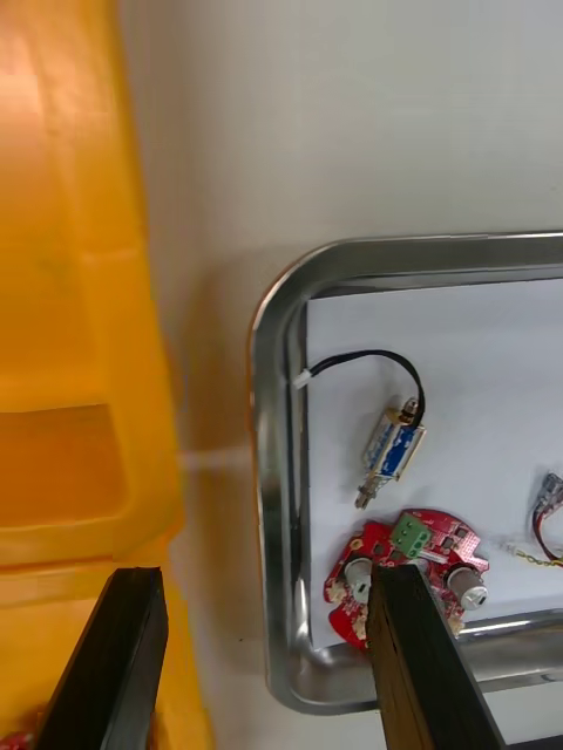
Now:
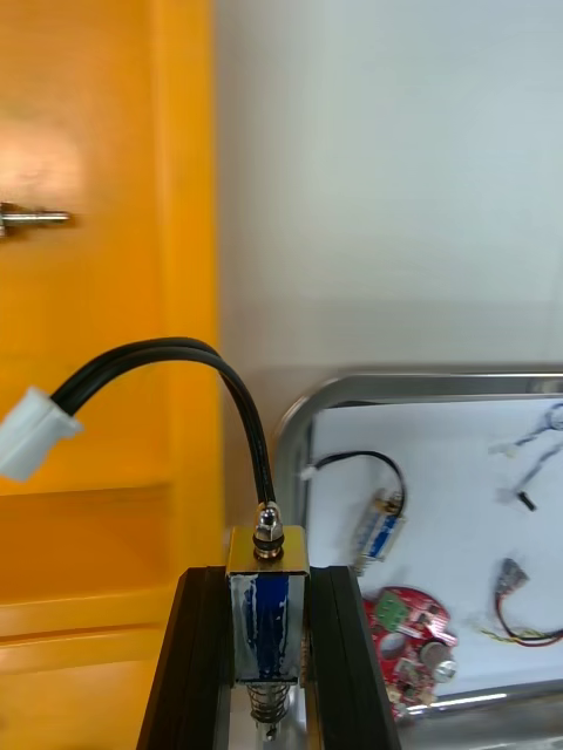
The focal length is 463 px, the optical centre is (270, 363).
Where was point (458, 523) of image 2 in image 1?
[489, 434]
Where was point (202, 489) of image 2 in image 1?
[143, 388]
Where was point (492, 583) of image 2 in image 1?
[530, 501]
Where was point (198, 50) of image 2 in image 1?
out of view
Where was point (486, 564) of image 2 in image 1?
[523, 480]
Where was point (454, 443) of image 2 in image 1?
[484, 337]
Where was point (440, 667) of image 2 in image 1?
[468, 593]
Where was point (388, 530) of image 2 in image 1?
[403, 443]
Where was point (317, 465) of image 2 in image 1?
[313, 370]
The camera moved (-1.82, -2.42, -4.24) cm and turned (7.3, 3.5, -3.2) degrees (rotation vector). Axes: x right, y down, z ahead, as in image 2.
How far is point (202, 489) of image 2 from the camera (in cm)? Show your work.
Match in image 1: (143, 388)
Lens distortion: small
With the camera's turn undone = (143, 388) rotated by (-7.3, -3.5, 3.2) degrees = (107, 441)
Shift in x = 107 - 202 = -95 px
Pixels from centre = 107 - 270 = -163 px
Depth = (focal length × move right - pixels from centre × move ahead) / shift = (463 × (-1.82) - (-163) × (-4.24)) / (-95) = (-842.66 - 691.12) / (-95) = -1533.78 / (-95) = 16.1 cm
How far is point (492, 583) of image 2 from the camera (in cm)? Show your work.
Match in image 1: (530, 501)
Lens distortion: small
With the camera's turn undone = (530, 501) rotated by (-7.3, -3.5, 3.2) degrees = (496, 577)
Shift in y = 577 - 583 = -6 px, too small to triangulate
Estimated depth ≈ 28.3 cm
